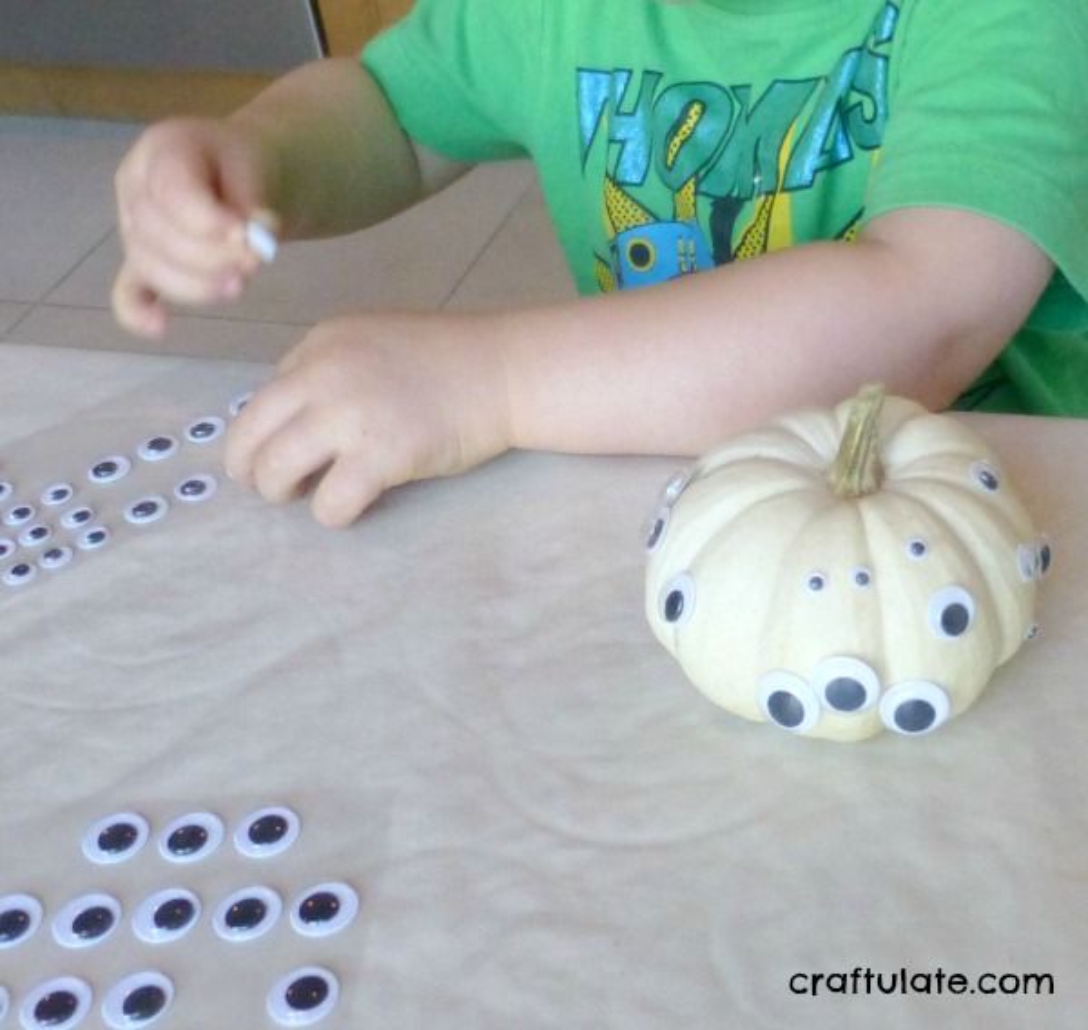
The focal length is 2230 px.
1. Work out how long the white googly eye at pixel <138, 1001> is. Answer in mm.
18 millimeters.
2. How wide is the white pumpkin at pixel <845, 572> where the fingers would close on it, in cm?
10.3 centimeters.
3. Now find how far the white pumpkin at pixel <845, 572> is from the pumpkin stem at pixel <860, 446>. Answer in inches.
1.5 inches.
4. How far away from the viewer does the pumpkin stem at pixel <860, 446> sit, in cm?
57.7 centimeters.
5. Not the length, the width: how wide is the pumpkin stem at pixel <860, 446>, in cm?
1.0 centimeters.
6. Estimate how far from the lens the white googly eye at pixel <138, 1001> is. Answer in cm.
52.0 centimeters.
